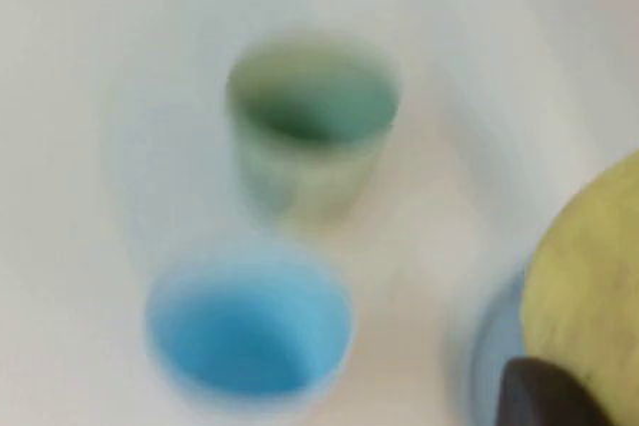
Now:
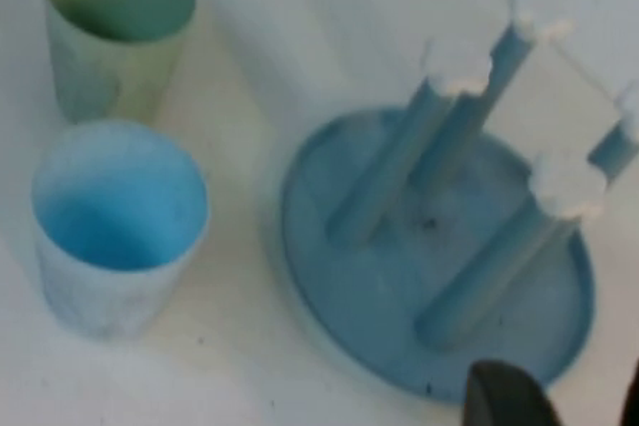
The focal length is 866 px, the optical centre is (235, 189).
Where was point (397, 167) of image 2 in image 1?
hidden
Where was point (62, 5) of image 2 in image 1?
[250, 102]
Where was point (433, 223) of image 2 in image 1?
out of view
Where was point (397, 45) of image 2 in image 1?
out of view
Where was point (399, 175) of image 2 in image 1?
hidden
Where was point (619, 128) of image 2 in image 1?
out of view
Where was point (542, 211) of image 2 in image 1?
out of view
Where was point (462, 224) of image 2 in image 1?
out of view
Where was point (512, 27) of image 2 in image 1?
out of view
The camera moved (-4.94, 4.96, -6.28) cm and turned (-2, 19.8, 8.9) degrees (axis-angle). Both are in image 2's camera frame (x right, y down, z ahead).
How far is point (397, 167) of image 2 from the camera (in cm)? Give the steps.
In image 1: hidden, so can't triangulate
Depth by eye ≈ 42.5 cm
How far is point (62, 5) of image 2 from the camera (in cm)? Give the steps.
In image 1: (250, 102)
Lens distortion: small
Without the rotation = (250, 102) rotated by (2, -19.8, -8.9) degrees = (-77, 88)
Shift in x = -77 - 62 = -139 px
Pixels from centre = -77 - 235 = -312 px
Depth = (focal length * move right - pixels from centre * move ahead) / shift = (866 * (-4.94) - (-312) * (-6.28)) / (-139) = (-4278.04 - 1959.36) / (-139) = -6237.4 / (-139) = 44.9 cm
